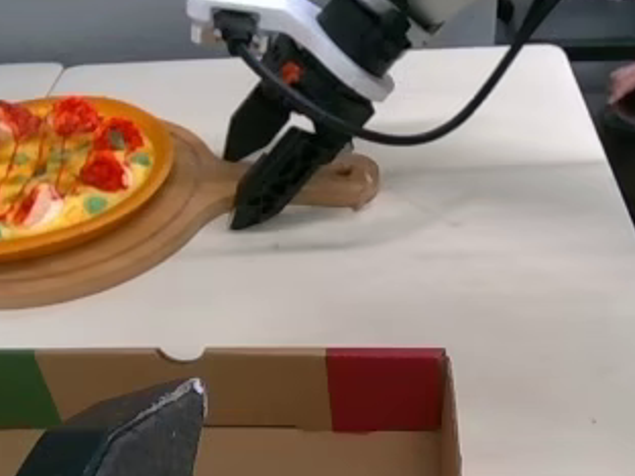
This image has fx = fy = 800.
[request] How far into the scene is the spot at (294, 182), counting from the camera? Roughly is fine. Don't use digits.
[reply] forty-five centimetres
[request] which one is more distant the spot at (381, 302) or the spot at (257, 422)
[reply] the spot at (381, 302)
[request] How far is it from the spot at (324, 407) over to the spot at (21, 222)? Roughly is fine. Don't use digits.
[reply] twenty centimetres
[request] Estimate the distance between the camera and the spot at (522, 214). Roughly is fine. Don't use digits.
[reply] forty-six centimetres
